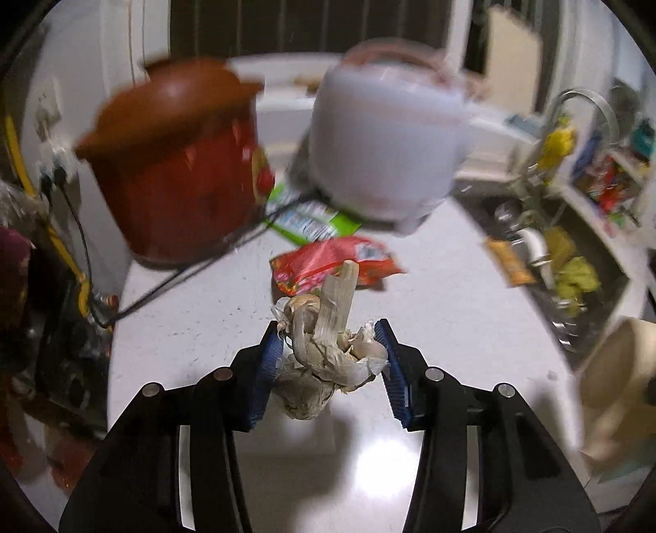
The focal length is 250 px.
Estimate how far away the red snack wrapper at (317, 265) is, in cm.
25.0
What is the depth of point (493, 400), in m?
0.062
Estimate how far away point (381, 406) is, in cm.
18.9
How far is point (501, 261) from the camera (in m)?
0.311
